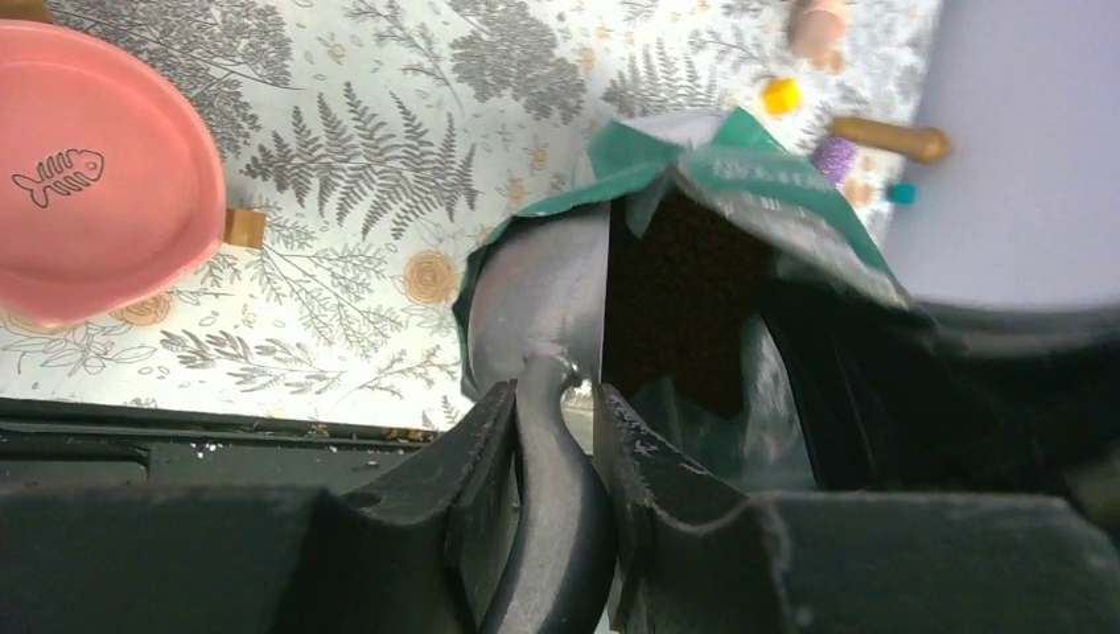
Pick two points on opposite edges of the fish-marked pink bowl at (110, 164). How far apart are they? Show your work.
Actual size ≈ 12.1 cm
Edge pixels: (112, 46), (112, 308)
Size in the image = 308 − 46 = 262 px
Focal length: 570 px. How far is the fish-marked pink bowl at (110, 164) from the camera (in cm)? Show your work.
Distance from the camera = focal length × actual size / size in the image = 570 × 12.1 / 262 = 26.3 cm
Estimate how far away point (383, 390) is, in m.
0.413
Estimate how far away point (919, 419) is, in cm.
14.5
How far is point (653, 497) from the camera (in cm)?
7.6
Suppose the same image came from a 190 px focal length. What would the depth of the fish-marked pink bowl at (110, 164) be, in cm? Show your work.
Distance from the camera = focal length × actual size / size in the image = 190 × 12.1 / 262 = 8.8 cm
